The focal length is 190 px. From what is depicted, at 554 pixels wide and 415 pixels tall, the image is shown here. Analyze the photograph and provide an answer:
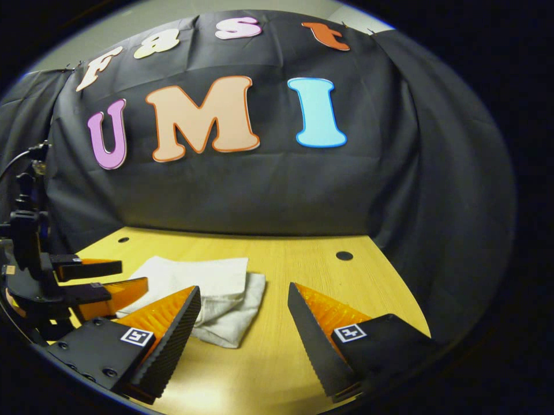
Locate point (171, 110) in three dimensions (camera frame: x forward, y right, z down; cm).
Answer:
(48.0, -34.6, -39.1)

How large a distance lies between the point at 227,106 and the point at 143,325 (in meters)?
0.63

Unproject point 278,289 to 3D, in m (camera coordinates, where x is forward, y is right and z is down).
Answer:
(0.406, 0.011, 0.223)

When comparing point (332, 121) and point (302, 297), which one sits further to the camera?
point (332, 121)

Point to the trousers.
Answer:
[208, 294]

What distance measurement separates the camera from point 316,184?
0.58 meters

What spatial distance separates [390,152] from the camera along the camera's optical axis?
52.0 cm

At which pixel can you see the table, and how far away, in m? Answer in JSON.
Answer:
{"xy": [334, 287], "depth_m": 0.399}

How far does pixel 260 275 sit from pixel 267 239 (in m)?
0.24

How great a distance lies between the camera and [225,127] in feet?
1.73

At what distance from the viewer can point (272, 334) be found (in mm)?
272

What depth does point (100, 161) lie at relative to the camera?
0.50m

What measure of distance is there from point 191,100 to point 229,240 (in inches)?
23.27

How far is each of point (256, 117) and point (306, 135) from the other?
0.17m

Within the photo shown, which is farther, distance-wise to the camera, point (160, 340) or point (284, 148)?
point (284, 148)

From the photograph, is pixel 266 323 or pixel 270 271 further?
pixel 270 271

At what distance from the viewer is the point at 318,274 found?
0.46m

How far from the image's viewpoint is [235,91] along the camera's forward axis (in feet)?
1.57

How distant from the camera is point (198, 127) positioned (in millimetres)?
520
